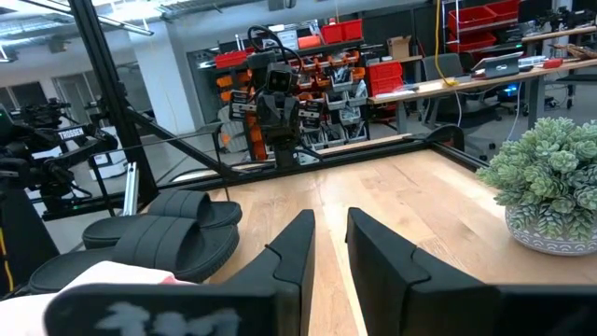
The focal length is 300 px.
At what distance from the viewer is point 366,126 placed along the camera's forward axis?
94.26 inches

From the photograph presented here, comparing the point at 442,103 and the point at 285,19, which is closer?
the point at 442,103

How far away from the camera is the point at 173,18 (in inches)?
179.35

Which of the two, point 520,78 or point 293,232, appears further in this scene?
point 520,78

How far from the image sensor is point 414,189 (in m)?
0.554

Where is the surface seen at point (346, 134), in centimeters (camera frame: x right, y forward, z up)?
(37.2, 241.7, 27.4)

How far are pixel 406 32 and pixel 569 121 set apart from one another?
5052mm

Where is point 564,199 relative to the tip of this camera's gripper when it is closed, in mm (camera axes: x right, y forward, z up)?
(238, 171, -10)

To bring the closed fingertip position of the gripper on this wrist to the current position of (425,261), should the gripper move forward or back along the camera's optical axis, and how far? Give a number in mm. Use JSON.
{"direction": "back", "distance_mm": 43}

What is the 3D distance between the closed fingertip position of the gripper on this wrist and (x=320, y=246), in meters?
0.341

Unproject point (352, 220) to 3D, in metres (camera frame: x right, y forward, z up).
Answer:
(0.017, 0.096, -0.016)

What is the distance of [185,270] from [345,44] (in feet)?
7.294

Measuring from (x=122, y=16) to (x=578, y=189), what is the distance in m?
5.613

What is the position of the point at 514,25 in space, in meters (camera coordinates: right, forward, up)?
(3.157, 4.391, 2.112)

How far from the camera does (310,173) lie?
29.77 inches

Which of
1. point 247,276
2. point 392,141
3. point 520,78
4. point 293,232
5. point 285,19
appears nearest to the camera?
point 247,276

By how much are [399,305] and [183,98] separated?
5198 mm

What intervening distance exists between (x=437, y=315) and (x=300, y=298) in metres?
0.026

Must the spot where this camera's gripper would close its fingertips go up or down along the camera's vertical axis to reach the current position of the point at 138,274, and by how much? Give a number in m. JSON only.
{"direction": "down", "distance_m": 0.075}

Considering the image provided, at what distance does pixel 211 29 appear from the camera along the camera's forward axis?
4.628m

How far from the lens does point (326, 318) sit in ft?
1.022

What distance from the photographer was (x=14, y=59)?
13.191 feet

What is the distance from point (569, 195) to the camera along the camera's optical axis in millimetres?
280

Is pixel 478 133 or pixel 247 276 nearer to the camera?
pixel 247 276

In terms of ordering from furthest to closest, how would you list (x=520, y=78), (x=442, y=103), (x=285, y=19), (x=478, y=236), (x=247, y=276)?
1. (x=285, y=19)
2. (x=442, y=103)
3. (x=520, y=78)
4. (x=478, y=236)
5. (x=247, y=276)

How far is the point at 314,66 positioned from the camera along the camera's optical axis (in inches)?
89.57

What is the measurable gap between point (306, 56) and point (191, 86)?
3081 mm
